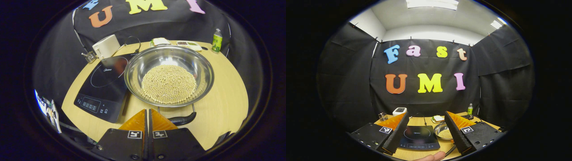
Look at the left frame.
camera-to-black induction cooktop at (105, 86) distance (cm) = 24.7
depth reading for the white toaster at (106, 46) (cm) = 43.8
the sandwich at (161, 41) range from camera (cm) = 44.6
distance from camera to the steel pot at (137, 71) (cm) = 27.7
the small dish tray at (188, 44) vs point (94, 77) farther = small dish tray at (188, 44)
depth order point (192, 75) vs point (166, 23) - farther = point (166, 23)
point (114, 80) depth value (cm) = 25.5
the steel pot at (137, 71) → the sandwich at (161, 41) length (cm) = 33.8
